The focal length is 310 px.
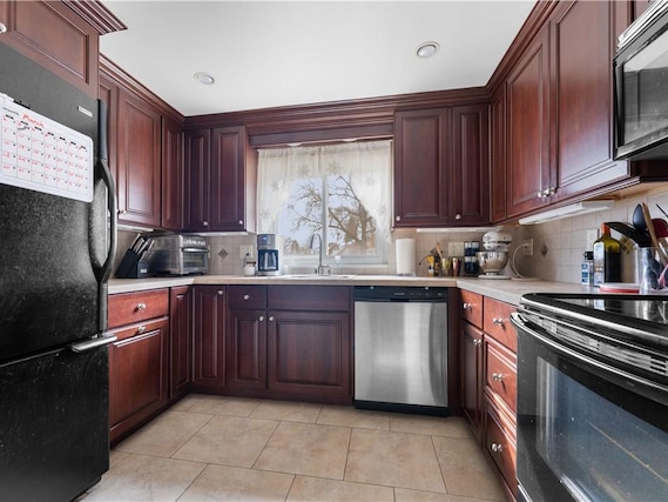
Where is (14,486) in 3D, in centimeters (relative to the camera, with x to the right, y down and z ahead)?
(-107, 79, 99)

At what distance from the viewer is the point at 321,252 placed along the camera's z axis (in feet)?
9.28

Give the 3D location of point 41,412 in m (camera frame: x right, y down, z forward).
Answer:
(-1.07, 0.59, 1.09)

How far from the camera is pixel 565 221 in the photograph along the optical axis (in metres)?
1.92

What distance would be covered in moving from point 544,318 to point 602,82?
99 centimetres

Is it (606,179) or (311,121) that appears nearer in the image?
(606,179)

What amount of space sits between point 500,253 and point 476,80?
48.3 inches

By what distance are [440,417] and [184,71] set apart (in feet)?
9.32

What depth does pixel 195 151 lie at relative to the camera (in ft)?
8.85

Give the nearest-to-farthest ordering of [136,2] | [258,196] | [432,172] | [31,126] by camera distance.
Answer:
[31,126] → [136,2] → [432,172] → [258,196]

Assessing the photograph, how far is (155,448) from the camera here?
1669 mm

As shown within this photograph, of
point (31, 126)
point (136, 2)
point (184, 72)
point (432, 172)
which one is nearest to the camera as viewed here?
point (31, 126)

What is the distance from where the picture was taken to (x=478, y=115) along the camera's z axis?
2336mm

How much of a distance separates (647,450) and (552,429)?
0.99ft

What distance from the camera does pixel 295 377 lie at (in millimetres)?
2219

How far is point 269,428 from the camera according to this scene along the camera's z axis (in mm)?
1887

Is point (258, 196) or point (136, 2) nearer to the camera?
point (136, 2)

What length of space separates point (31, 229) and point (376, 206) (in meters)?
2.26

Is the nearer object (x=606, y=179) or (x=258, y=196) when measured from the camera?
(x=606, y=179)

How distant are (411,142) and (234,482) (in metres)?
2.41

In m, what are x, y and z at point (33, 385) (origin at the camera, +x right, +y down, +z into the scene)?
(-1.07, 0.48, 1.06)

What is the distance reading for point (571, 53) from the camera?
1.38m

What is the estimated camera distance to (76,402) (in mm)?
1219
